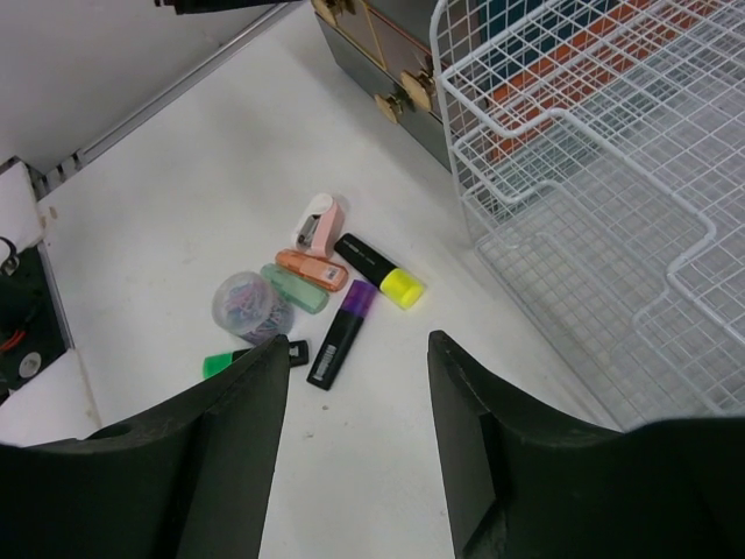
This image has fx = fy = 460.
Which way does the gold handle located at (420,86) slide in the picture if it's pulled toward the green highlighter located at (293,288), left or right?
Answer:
left
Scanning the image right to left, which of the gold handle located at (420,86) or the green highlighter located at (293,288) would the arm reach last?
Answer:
the green highlighter
